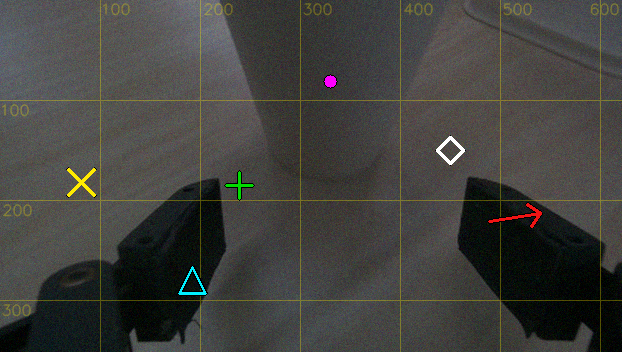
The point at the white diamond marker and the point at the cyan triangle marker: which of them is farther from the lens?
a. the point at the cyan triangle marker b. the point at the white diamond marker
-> b. the point at the white diamond marker
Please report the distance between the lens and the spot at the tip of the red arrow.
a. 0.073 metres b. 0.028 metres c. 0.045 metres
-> a. 0.073 metres
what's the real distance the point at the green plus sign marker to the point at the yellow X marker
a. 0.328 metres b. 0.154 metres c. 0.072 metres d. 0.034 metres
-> c. 0.072 metres
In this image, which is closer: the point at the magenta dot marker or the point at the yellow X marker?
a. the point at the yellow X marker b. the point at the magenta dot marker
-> b. the point at the magenta dot marker
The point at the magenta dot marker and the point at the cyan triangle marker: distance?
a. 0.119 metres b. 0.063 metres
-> b. 0.063 metres
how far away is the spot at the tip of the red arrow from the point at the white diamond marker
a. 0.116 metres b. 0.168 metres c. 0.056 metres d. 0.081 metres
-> d. 0.081 metres
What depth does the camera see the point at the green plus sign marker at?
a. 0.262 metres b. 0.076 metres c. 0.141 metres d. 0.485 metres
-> c. 0.141 metres
